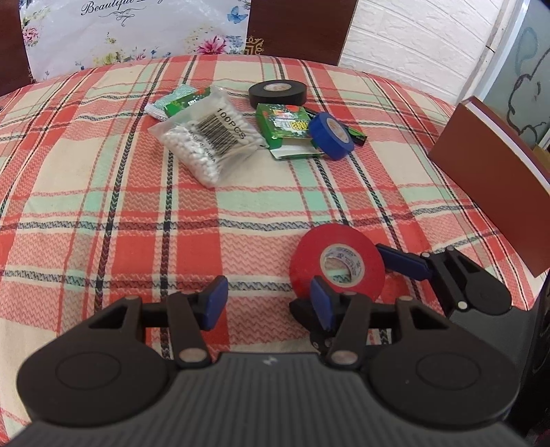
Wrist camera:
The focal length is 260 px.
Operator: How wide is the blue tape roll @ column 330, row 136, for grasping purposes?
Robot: 5.4 centimeters
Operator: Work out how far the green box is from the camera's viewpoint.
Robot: 26.2 centimeters
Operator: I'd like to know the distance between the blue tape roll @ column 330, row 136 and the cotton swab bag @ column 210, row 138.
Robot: 12.1 centimeters
